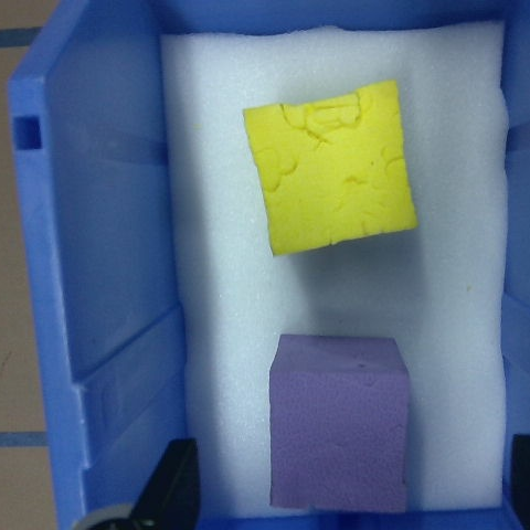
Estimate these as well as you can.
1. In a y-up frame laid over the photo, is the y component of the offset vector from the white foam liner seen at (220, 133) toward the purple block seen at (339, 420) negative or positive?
negative
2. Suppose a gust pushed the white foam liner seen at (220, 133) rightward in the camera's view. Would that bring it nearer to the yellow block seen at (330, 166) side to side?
yes
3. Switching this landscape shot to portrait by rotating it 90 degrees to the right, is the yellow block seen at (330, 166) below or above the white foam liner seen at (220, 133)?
below
